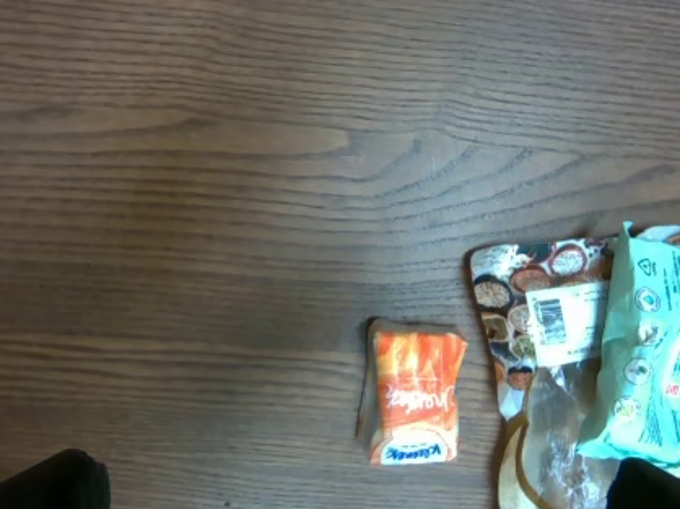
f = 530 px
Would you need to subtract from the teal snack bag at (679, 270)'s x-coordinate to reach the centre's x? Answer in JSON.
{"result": "yes"}
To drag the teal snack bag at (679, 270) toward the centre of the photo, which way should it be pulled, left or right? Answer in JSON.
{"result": "left"}
